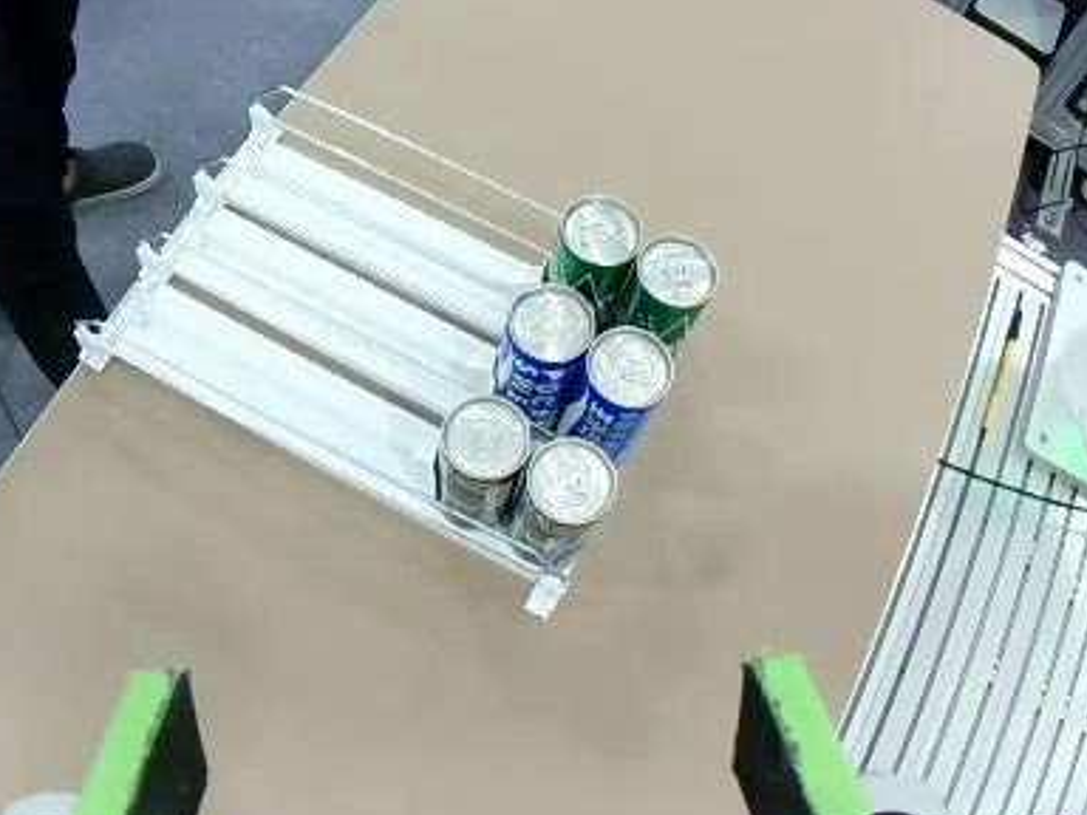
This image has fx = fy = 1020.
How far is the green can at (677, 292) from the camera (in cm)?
63.1
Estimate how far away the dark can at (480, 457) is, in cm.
57.6
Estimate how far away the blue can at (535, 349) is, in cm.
59.1
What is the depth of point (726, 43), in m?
0.886
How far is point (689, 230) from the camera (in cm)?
79.7
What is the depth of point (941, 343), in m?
0.778
